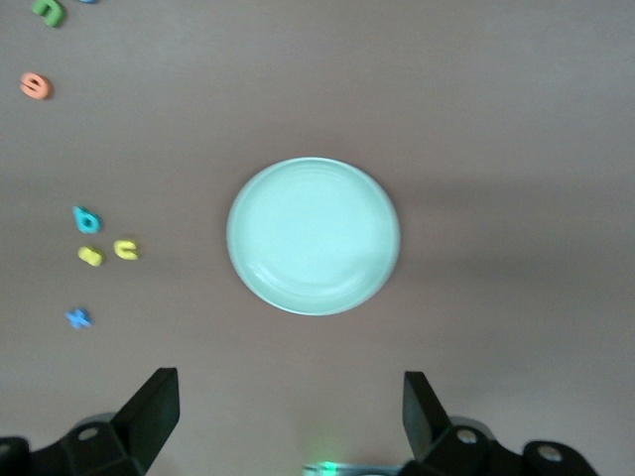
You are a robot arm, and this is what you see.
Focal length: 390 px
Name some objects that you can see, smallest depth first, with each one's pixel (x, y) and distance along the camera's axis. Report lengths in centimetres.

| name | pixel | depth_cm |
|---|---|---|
| orange letter | [34, 85] | 42.0 |
| turquoise plate | [311, 236] | 47.4 |
| blue letter | [87, 222] | 47.7 |
| yellow letter | [92, 256] | 48.7 |
| yellow letter | [127, 250] | 48.8 |

